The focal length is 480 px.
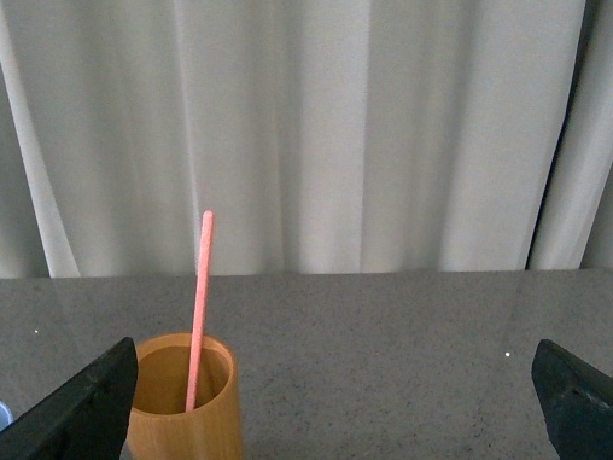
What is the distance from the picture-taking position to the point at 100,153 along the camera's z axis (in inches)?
22.54

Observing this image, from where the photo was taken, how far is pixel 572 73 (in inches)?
21.85

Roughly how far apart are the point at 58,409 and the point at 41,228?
610 millimetres

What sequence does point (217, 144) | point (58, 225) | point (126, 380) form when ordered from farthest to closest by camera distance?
point (58, 225) > point (217, 144) > point (126, 380)

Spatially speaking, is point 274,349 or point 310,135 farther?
point 310,135

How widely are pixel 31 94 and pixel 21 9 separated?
0.279ft

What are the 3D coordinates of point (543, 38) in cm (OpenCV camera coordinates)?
(25.3, -20.5, 52.6)

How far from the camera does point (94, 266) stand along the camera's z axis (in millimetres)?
642

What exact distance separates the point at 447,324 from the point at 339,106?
28.1cm

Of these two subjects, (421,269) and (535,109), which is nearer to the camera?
(535,109)

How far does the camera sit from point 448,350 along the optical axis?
1.725 ft

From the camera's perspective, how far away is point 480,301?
0.606 metres

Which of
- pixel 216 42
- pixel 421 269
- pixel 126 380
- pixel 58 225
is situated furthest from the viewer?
pixel 421 269

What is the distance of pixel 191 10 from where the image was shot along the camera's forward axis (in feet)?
1.582

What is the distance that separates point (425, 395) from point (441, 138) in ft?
0.999

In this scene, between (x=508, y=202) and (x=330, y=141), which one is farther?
(x=508, y=202)

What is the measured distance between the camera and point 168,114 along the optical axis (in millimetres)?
577

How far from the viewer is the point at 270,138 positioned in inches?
23.02

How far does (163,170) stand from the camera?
61.7cm

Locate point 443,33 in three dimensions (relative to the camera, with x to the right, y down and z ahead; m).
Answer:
(0.148, -0.213, 0.531)

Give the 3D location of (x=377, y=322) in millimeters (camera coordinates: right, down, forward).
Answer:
(83, 110, 567)

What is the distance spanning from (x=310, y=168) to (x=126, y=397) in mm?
518

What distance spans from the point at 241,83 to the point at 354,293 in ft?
0.954
